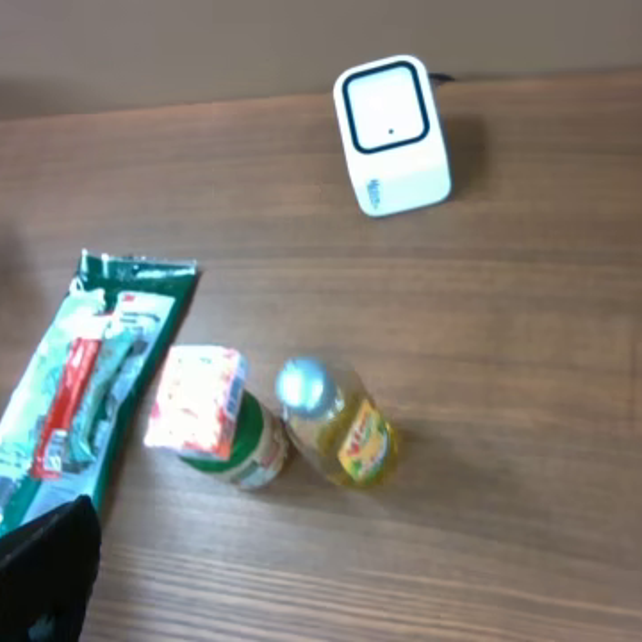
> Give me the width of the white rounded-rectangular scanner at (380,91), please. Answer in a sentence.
The breadth of the white rounded-rectangular scanner at (380,91) is about 9.0cm.
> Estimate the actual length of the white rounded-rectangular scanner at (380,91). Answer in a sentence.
Along its longest axis, the white rounded-rectangular scanner at (380,91) measures 14.2cm.
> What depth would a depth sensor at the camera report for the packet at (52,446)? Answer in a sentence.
The camera's distance to the packet at (52,446) comes out to 47.1cm.
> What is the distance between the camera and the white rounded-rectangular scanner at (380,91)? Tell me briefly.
The depth at the white rounded-rectangular scanner at (380,91) is 54.0cm.
